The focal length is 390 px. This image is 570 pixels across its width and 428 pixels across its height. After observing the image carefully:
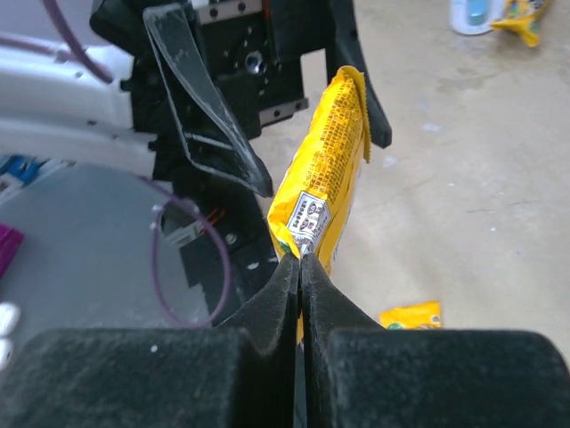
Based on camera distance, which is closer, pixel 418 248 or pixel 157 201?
pixel 418 248

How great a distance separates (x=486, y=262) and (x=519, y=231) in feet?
0.160

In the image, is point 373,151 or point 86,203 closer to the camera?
point 373,151

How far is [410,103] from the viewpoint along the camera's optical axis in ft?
1.699

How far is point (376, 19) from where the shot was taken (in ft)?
2.000

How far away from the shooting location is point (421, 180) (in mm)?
465

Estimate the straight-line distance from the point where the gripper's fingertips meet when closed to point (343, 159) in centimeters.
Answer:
5.4

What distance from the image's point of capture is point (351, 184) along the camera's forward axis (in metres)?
0.188

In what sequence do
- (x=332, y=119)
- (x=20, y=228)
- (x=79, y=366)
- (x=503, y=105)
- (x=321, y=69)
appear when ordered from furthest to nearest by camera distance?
(x=20, y=228), (x=321, y=69), (x=503, y=105), (x=332, y=119), (x=79, y=366)

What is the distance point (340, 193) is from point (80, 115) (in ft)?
1.008

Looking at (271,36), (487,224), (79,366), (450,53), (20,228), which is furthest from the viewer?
(20,228)

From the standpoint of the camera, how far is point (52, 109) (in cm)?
36.7

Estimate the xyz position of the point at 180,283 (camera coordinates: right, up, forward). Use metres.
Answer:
(-0.142, -0.096, 0.533)

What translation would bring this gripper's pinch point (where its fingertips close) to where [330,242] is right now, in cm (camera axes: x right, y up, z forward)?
(1.4, 0.5, 2.3)

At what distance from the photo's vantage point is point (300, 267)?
0.412ft

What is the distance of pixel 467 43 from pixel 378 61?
4.87 inches

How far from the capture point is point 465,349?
0.032 metres

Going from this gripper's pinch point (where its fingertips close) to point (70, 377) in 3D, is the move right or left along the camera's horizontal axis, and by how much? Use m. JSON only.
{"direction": "left", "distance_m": 0.024}

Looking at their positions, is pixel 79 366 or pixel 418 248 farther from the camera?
pixel 418 248

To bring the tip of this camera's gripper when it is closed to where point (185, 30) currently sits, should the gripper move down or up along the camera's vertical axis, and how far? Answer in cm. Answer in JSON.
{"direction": "up", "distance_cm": 12.5}

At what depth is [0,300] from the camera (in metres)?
0.663

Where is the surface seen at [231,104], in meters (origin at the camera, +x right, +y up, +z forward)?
(-0.038, 0.077, 0.277)

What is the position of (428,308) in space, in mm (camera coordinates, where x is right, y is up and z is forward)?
(147, -97, 386)

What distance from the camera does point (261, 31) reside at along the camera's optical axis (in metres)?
0.274

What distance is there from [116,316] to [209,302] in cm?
15.4

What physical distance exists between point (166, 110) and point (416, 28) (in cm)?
40.7

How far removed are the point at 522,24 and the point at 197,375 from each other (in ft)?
1.874
